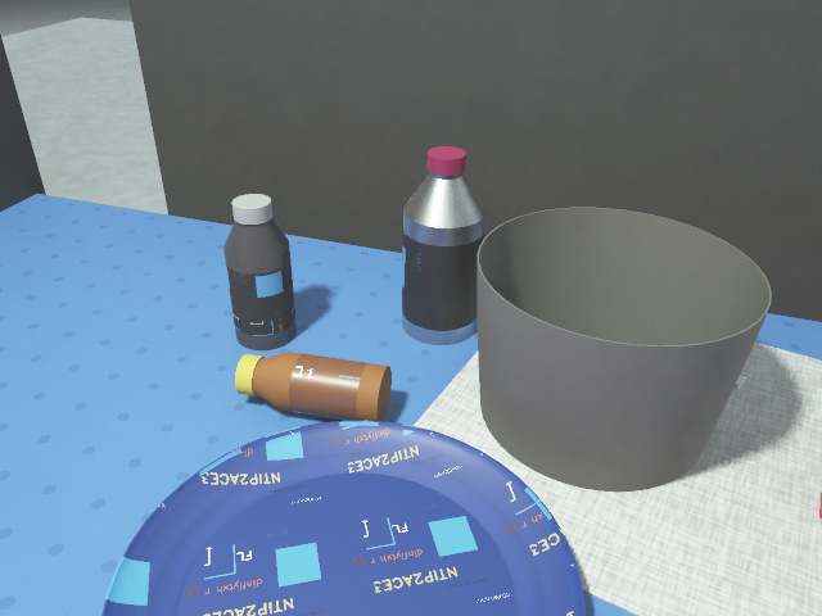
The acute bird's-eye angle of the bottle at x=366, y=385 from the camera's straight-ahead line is 78°.
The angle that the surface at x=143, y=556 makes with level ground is 29°.
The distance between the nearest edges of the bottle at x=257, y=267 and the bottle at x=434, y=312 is 9.3 cm.
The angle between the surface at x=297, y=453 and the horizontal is 23°.
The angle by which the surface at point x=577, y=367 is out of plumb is 4°.
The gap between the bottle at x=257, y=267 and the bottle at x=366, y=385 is 4.6 cm.
